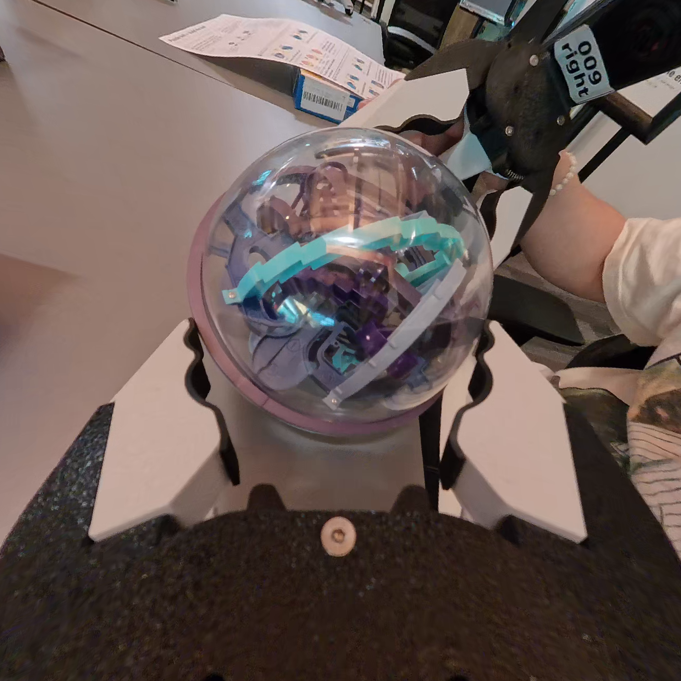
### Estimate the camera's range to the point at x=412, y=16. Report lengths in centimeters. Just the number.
214.6

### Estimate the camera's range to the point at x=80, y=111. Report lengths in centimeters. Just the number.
29.7

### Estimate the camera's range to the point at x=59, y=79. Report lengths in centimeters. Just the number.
31.2

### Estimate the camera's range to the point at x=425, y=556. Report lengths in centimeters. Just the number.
4.8

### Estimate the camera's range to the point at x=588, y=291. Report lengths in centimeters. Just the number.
38.9

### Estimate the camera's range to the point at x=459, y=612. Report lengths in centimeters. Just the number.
4.2

